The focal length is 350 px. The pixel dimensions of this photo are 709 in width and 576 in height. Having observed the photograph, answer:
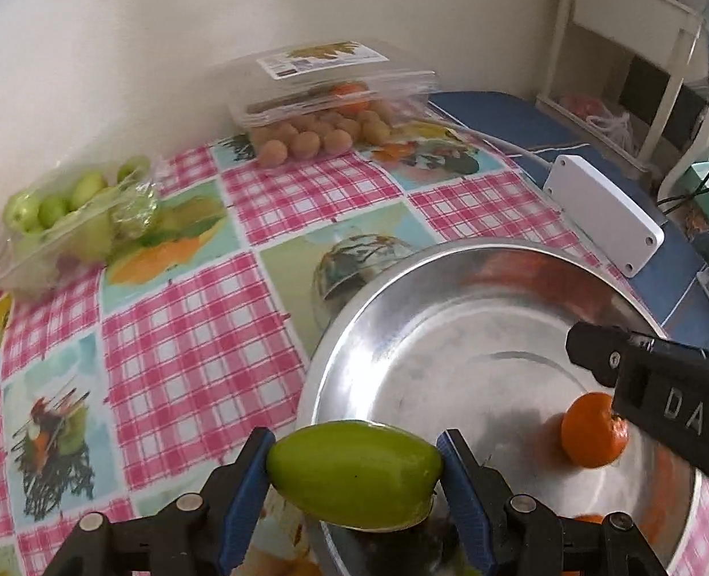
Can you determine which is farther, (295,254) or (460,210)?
(460,210)

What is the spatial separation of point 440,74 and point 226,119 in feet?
0.93

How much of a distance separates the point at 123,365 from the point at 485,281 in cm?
23.0

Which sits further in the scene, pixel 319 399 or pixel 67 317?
pixel 67 317

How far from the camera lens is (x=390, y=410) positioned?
167 mm

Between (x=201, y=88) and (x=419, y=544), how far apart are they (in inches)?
16.41

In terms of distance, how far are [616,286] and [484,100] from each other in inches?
14.09

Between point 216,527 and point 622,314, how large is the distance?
238 millimetres

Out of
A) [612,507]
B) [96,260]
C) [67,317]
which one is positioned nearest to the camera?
[612,507]

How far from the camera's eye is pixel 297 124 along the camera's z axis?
0.892 ft

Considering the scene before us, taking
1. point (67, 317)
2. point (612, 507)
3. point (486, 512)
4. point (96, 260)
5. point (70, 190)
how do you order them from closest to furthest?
point (486, 512) → point (612, 507) → point (67, 317) → point (96, 260) → point (70, 190)

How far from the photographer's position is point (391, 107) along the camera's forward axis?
28.6 cm

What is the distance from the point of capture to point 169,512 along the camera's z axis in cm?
6.2

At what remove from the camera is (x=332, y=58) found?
267mm

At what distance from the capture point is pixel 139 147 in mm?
308

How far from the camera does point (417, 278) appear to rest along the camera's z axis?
7.27 inches

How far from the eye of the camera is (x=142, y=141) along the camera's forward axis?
30.6cm

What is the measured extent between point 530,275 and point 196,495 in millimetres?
207

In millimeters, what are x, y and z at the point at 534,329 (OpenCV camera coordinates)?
(111, 22, 196)

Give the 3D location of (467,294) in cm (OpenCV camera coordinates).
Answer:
(6.7, 0.3, 20.1)

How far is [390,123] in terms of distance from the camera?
313 millimetres

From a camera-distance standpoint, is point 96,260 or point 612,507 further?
point 96,260

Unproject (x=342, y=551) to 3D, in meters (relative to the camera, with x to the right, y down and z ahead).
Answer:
(-0.005, 0.099, 0.106)
